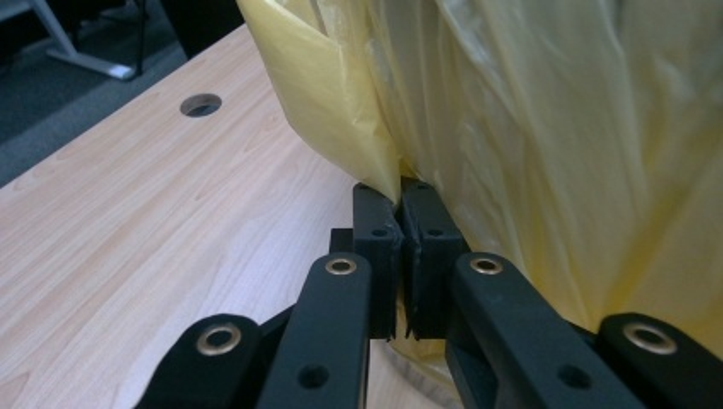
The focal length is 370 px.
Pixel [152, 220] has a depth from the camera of 33 centimetres.
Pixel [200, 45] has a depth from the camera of 152 centimetres.
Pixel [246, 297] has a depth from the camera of 29 centimetres.
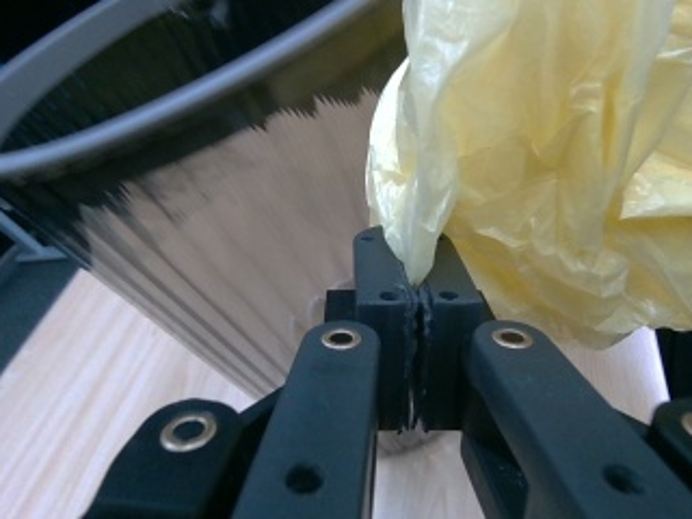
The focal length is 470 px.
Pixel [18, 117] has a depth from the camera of 21 centimetres.
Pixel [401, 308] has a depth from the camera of 8 centimetres.
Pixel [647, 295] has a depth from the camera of 12 centimetres.
